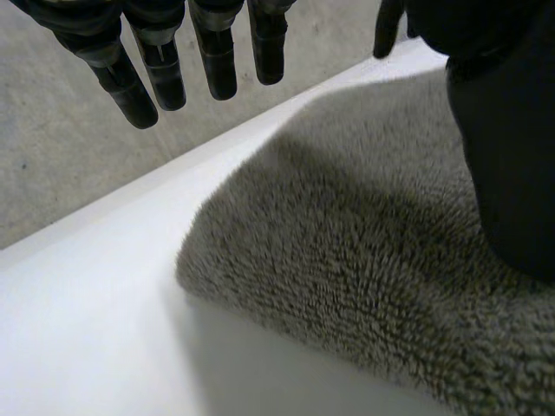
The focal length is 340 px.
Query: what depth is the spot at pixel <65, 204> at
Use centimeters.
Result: It's 57.6cm away.
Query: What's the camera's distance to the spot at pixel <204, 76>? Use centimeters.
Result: It's 64.4cm away.
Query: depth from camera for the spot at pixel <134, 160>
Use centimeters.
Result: About 61.7cm from the camera.
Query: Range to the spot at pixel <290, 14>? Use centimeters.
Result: Roughly 70.0cm from the viewpoint.
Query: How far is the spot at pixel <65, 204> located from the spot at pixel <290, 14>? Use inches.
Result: Looks like 22.3in.
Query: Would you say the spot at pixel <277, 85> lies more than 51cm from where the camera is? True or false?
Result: true
